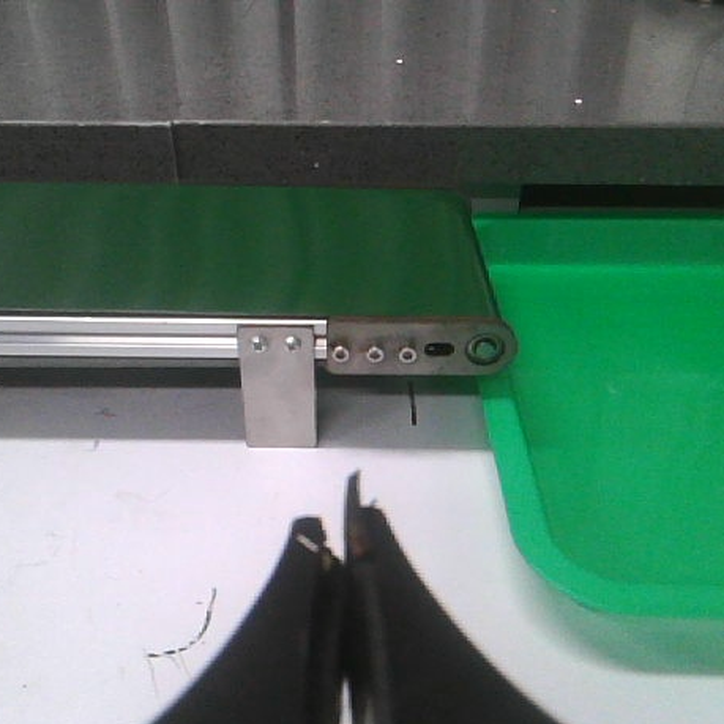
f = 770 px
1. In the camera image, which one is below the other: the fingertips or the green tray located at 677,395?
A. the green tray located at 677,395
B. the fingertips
B
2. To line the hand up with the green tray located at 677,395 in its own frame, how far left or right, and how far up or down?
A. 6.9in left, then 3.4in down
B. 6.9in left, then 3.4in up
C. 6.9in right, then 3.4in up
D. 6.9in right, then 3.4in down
D
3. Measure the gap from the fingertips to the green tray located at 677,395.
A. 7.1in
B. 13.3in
B
